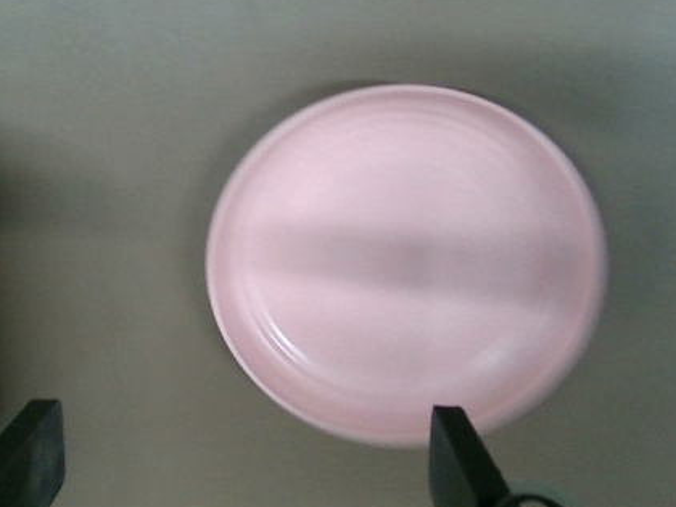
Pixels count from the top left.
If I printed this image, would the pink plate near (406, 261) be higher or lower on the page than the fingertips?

In the image, the pink plate near (406, 261) appears higher than the fingertips.

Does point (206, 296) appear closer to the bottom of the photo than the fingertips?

No.

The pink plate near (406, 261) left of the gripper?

No.

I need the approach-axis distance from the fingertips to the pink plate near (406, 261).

The pink plate near (406, 261): 17.2 cm.

